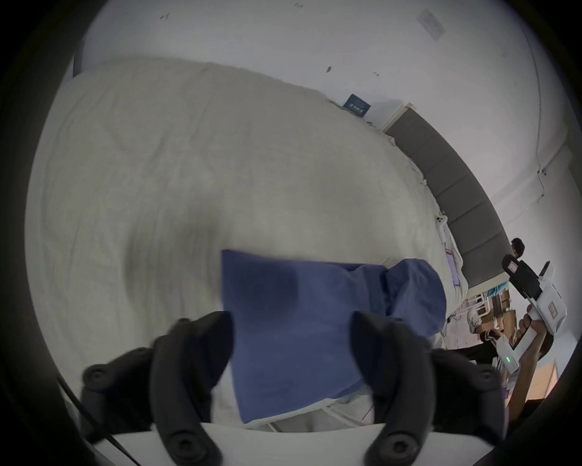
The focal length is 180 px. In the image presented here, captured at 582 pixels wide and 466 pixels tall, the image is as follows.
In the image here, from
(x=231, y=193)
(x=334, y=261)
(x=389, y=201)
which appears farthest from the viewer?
(x=389, y=201)

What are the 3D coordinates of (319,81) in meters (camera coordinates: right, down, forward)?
(0.162, -0.885, 0.771)

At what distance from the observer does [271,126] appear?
13.83 inches

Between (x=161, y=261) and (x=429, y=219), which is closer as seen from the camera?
(x=161, y=261)

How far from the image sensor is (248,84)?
460 mm

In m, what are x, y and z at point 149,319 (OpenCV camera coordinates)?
(-0.135, 0.082, 0.119)

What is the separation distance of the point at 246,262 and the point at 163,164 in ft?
0.60

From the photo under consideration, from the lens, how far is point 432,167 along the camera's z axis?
0.71 m

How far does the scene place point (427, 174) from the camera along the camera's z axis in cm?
73.7

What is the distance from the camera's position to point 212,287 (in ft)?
0.54

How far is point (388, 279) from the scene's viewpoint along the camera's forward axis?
0.881 feet

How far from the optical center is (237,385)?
131 mm

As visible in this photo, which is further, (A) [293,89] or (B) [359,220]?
(A) [293,89]

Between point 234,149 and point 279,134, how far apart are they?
13.1cm

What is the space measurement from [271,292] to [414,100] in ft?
5.02

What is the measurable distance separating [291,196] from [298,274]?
12.9 cm

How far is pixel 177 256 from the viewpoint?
161 mm

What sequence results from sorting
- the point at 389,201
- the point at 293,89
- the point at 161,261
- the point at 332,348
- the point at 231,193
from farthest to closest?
the point at 293,89 → the point at 389,201 → the point at 231,193 → the point at 332,348 → the point at 161,261

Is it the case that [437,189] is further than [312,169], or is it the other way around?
[437,189]

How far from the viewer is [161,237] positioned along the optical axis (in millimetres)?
159

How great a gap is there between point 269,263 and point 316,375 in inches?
5.95

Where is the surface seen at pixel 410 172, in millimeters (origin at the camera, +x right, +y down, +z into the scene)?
(606, -311, 726)

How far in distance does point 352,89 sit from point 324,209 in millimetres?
1055
